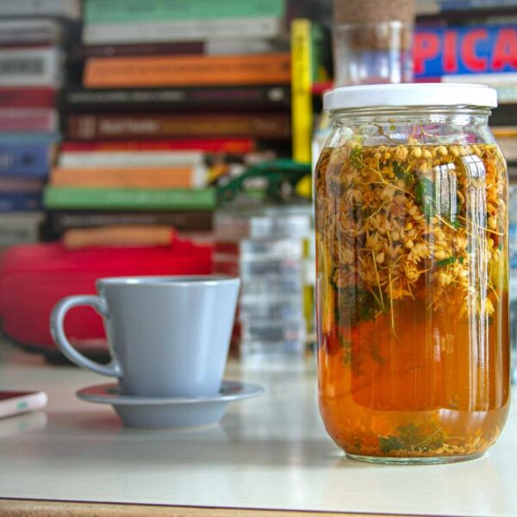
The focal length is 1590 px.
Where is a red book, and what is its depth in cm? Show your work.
Position in the image: (165, 145)
Edges: (61, 146), (254, 145)
Size in pixels = √((254 - 61)² + (146 - 145)²) = 193 px
Actual size ≈ 18.0 cm
Distance from the camera = focal length · actual size / size in pixels = 1590 · 18.0 / 193 = 148.3 cm
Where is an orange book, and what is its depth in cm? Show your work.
Position in the image: (187, 70)
Edges: (84, 75), (289, 68)
Size in pixels = √((289 - 84)² + (75 - 68)²) = 205 px
Actual size ≈ 19.0 cm
Distance from the camera = focal length · actual size / size in pixels = 1590 · 19.0 / 205 = 147.4 cm
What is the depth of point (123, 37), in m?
1.504
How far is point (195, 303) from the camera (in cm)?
97.6
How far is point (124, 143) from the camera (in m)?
1.501
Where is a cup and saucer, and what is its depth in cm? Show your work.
Position in the image: (161, 348)
Edges: (61, 300), (258, 395)
Size in pixels = √((258 - 61)² + (395 - 300)²) = 219 px
Actual size ≈ 13.4 cm
Distance from the camera = focal length · actual size / size in pixels = 1590 · 13.4 / 219 = 97.3 cm
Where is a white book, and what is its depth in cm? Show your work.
Position in the image: (183, 30)
Edges: (83, 34), (283, 27)
Size in pixels = √((283 - 83)² + (34 - 27)²) = 200 px
Actual size ≈ 18.7 cm
Distance from the camera = focal length · actual size / size in pixels = 1590 · 18.7 / 200 = 148.7 cm
